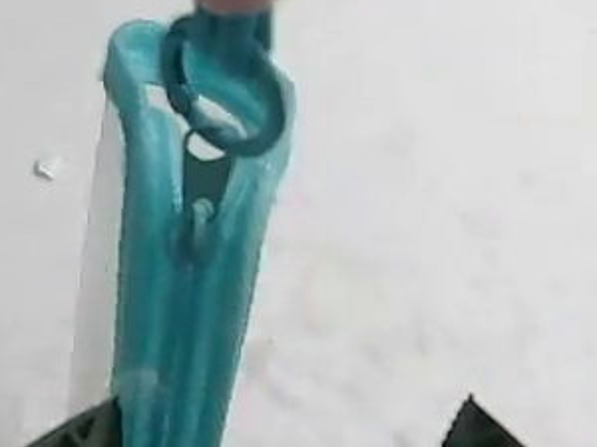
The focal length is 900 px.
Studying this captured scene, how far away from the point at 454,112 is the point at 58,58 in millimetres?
184

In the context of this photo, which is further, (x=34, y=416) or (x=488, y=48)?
(x=488, y=48)

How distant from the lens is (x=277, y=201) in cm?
39.3

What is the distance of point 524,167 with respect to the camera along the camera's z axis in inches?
16.79

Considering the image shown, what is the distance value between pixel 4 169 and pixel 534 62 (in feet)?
0.833

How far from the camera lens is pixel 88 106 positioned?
15.64 inches

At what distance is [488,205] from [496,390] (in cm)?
8.3

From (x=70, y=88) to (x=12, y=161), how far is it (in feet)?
0.150

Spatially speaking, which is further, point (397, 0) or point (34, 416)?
point (397, 0)

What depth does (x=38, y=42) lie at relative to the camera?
40.7 cm

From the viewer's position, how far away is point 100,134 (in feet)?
1.287

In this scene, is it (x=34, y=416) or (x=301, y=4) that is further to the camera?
(x=301, y=4)

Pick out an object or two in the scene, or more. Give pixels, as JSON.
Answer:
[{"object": "ring-shaped zip slider", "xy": [227, 100]}]

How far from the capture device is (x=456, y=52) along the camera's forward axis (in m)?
0.451

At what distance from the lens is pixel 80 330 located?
13.82 inches

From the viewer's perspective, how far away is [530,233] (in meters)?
0.411

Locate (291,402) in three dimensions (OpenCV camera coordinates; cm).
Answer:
(-0.3, 6.9, 35.5)

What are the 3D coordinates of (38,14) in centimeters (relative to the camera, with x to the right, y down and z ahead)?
(-12.1, -9.9, 41.4)
